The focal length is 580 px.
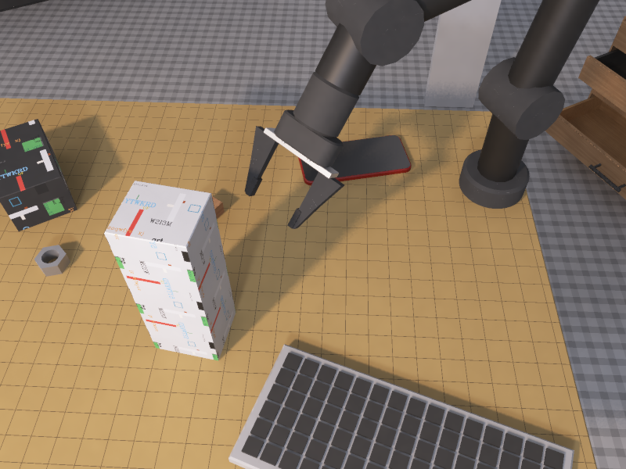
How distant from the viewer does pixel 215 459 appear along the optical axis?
0.555 m

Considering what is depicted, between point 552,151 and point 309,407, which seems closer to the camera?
point 309,407

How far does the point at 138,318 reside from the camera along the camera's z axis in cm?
65.5

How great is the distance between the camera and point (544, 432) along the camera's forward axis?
0.570 metres

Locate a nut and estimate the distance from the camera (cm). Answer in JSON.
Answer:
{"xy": [52, 255], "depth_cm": 70.3}

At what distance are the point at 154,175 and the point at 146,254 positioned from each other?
0.337 metres

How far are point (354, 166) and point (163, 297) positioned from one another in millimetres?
360

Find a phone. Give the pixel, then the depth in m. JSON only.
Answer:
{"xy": [365, 159], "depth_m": 0.805}

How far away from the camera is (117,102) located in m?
0.901

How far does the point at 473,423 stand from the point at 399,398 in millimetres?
73

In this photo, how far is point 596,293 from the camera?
5.081 ft

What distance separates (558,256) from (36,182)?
4.556ft

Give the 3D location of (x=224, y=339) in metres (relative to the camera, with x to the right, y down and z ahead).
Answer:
(-0.097, 0.115, 0.628)

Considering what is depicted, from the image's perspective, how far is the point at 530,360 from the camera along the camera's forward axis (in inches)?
24.38

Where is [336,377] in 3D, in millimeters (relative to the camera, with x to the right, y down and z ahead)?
(24, 148, 593)

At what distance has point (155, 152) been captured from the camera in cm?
82.8

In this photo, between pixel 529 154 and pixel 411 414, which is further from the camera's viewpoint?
pixel 529 154

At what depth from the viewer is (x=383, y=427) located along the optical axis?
1.826ft

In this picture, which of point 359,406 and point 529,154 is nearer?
point 359,406

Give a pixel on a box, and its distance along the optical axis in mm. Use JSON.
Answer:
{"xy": [174, 266], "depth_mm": 493}
